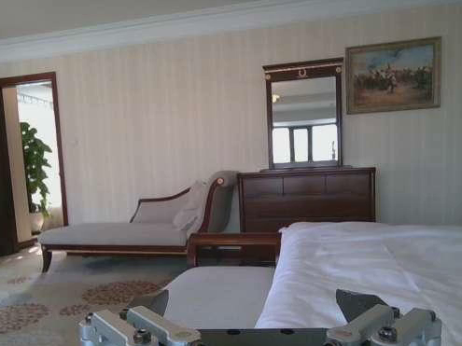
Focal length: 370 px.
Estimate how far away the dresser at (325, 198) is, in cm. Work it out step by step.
Real span ≈ 114.0 cm
Edge pixels: (239, 202), (374, 196)
Apparent span = √((374 − 239)² + (202 − 196)²) = 135 px
Distance from the camera = focal length × real span ÷ apparent span = 370 × 114.0 ÷ 135 = 312.4 cm
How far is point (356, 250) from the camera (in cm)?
113.1
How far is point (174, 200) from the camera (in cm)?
378.0
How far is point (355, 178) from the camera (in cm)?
303.9
